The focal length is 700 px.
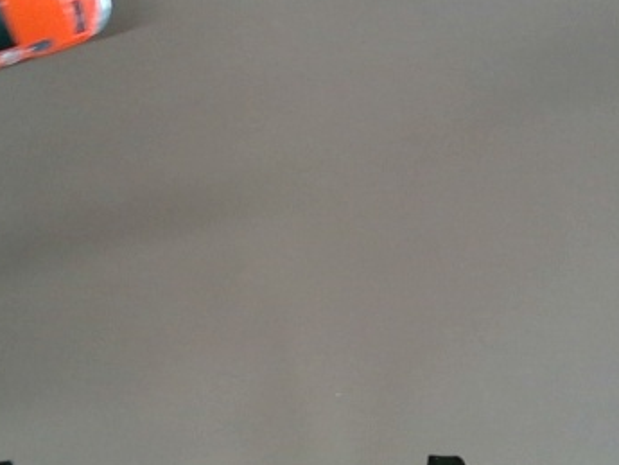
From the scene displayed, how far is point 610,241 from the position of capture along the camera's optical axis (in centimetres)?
51.6

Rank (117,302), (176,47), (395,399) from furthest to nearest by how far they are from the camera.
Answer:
(395,399)
(117,302)
(176,47)

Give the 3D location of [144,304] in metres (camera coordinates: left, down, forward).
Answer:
(0.120, 0.052, 0.499)

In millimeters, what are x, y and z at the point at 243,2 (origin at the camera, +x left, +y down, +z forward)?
(40, -137, 409)

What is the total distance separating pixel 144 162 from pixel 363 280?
178mm

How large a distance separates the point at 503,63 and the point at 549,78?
0.03 metres

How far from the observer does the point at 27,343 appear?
504 mm

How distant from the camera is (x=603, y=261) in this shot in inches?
20.63

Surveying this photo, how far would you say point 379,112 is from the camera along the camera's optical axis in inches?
17.72

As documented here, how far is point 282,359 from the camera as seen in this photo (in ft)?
1.76

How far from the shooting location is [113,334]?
0.51 meters

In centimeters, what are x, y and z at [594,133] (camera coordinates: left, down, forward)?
(-19.1, -6.7, 47.4)

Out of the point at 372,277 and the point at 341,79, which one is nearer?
the point at 341,79

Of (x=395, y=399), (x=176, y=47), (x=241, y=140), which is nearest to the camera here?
(x=176, y=47)

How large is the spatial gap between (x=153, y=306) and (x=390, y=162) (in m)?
0.20

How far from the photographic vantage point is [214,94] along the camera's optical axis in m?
0.43

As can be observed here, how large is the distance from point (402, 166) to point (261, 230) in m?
0.11

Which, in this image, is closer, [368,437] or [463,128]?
[463,128]

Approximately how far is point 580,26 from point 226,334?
1.047 ft

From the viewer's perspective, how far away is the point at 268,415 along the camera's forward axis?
56.1cm

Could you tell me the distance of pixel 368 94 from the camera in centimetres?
44.4

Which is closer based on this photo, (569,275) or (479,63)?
(479,63)

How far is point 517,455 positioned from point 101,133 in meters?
0.44
